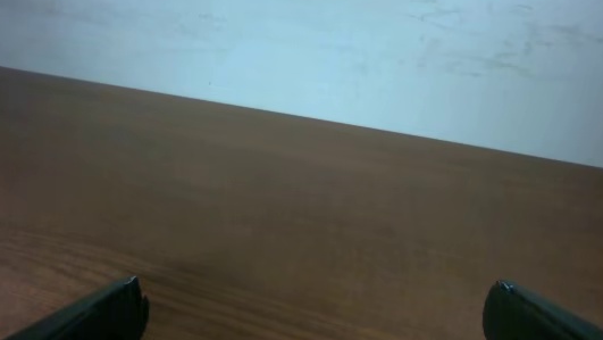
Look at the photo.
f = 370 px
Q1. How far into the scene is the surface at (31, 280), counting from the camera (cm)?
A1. 31.0 cm

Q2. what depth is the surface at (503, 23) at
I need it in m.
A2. 0.507 m

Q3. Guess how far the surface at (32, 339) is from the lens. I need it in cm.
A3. 6.3 cm

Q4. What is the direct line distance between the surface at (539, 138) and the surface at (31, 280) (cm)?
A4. 67.0 cm

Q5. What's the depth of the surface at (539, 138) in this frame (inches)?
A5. 22.4 in

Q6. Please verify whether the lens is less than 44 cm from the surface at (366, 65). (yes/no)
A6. No

